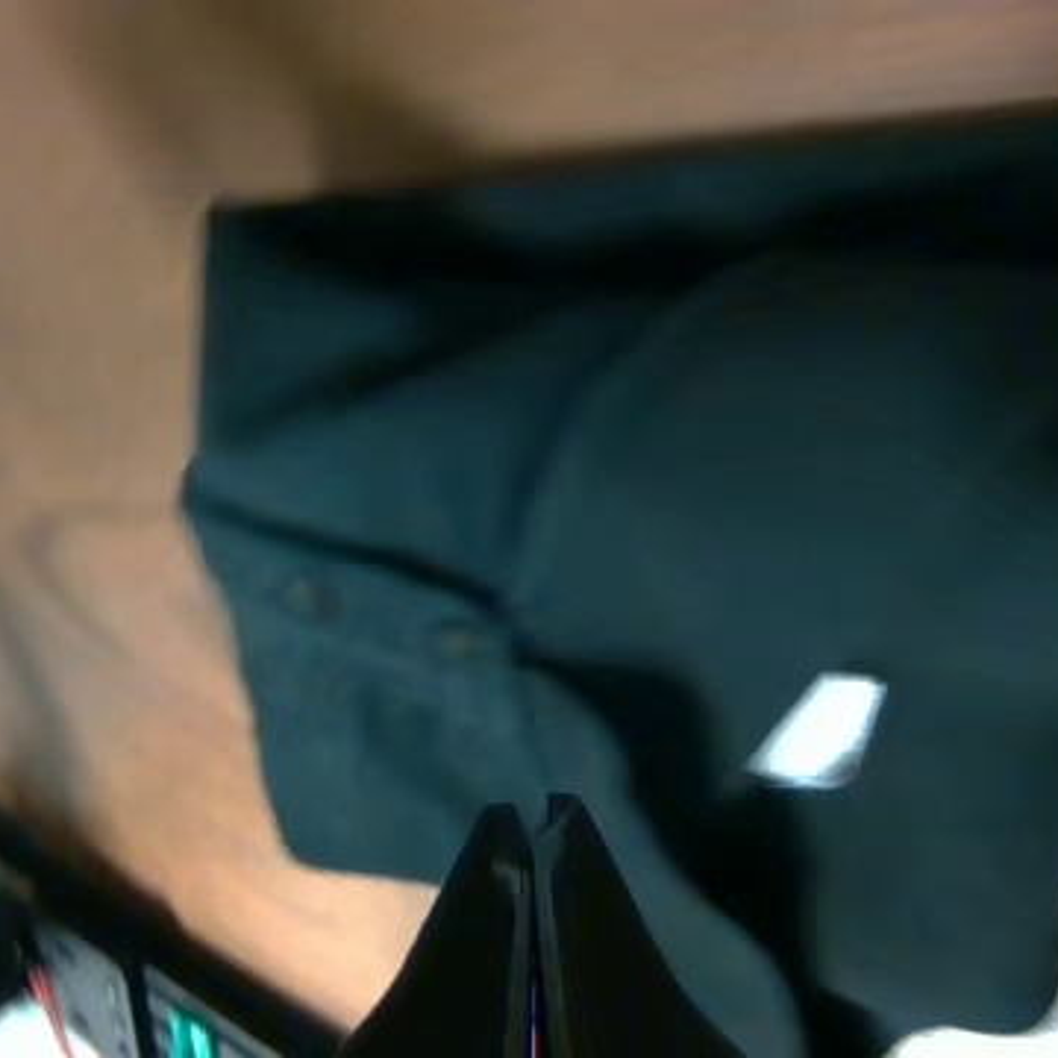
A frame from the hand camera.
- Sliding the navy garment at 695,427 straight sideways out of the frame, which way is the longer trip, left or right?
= left
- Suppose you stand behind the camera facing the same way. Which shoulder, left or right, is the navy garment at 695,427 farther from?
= left
